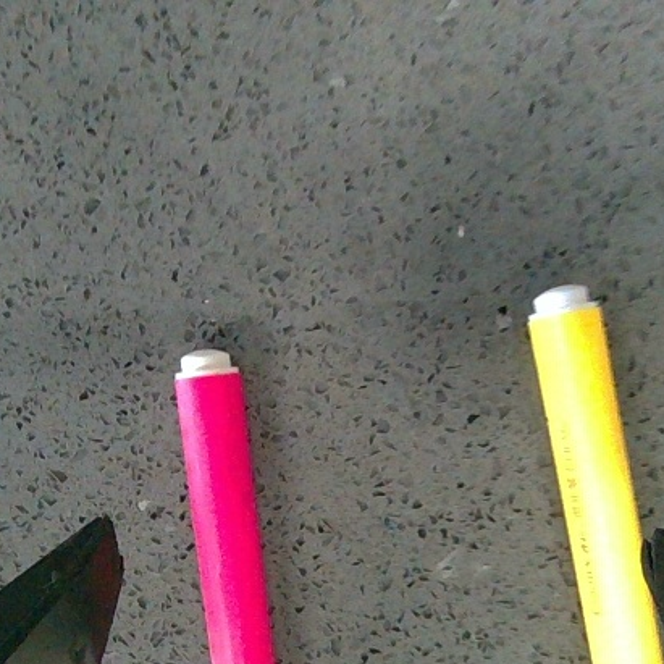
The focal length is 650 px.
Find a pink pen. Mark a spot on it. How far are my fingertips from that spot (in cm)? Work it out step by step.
Where the fingertips would meet: pixel (369, 540), depth ~ 10.0 cm
Pink pen: pixel (209, 383), depth ~ 14.8 cm
Ahead = object depth - fingertip depth = 14.8 - 10.0 = 4.8 cm
Right of the fingertips ~ -3.3 cm
Down from the fingertips ~ -2.5 cm
Total distance = sqrt(ahead**2 + right**2 + down**2) = sqrt(4.8**2 + (-3.3)**2 + (-2.5)**2) = 6.3 cm
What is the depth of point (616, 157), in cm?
14.5
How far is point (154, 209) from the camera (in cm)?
16.1
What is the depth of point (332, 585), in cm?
15.9
